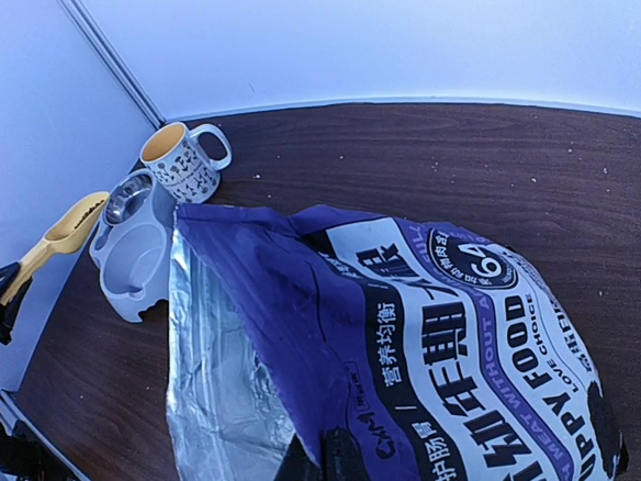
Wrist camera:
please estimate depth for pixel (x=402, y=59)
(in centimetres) about 54.8 cm
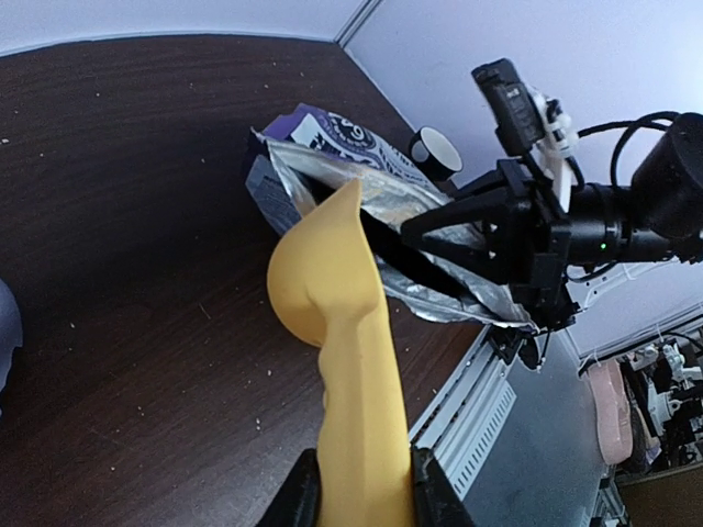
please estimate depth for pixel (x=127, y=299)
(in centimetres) about 29.5 cm
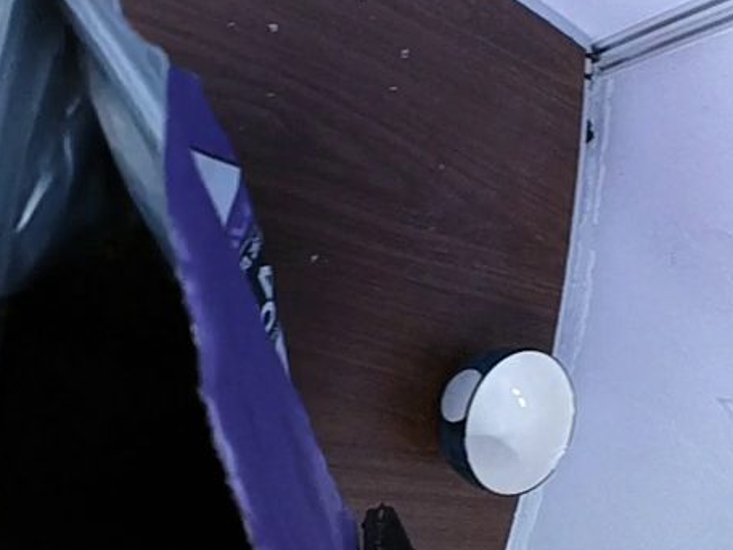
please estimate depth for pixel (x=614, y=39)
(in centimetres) about 54.4 cm
